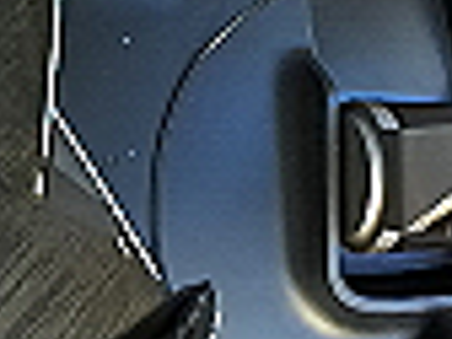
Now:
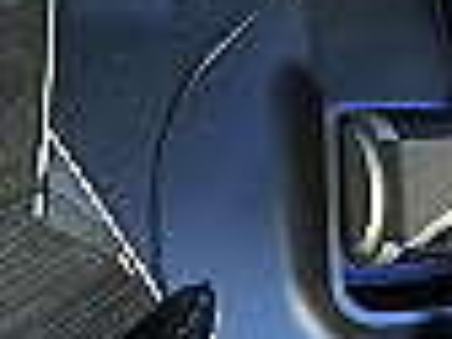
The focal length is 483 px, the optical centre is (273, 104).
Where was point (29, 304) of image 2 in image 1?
out of view
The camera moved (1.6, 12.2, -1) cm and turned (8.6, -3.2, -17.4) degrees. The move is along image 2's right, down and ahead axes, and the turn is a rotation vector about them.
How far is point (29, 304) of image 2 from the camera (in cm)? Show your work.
Same point in image 1: out of view, so can't triangulate
Estimated depth ≈ 61.8 cm
